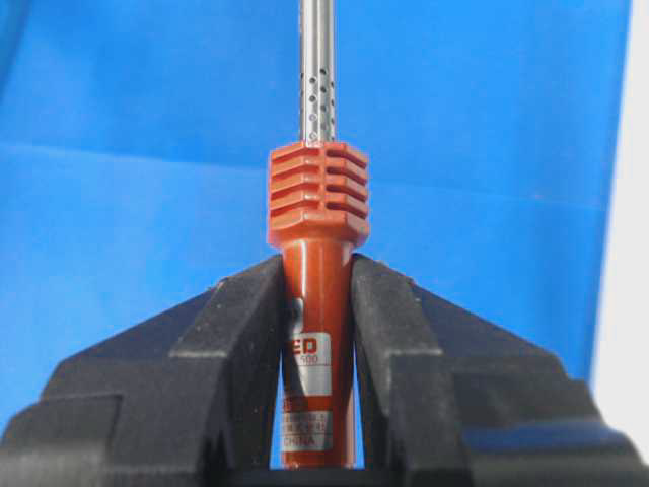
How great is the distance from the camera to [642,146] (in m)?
0.24

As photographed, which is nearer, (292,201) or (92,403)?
(92,403)

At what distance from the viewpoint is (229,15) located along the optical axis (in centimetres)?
29.6

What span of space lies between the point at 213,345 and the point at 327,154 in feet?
0.23

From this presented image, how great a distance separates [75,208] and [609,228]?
0.734 feet

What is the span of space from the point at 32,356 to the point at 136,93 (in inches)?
4.95

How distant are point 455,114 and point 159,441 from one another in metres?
0.22

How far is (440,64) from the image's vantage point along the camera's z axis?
26.9cm

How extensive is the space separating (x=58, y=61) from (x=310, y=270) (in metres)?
0.23

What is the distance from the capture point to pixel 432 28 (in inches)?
10.75

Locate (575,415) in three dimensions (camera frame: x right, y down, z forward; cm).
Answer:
(2.8, 1.8, 7.2)

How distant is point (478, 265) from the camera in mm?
253

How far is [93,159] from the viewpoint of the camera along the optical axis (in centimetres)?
29.9

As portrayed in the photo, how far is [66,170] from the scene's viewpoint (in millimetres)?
301

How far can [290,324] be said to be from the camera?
14.6 centimetres

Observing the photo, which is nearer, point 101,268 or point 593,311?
point 593,311

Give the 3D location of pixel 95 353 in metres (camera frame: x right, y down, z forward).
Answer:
(-0.030, 0.013, 0.087)

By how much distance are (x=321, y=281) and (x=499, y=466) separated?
84mm

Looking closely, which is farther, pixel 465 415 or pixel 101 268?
pixel 101 268

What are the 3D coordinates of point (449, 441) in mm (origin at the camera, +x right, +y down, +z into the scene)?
(14, 20, 69)

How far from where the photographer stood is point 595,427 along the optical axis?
0.07 meters

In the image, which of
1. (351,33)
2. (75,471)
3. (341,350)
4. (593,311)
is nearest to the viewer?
(75,471)

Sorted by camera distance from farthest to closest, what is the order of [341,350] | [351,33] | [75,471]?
[351,33] > [341,350] > [75,471]
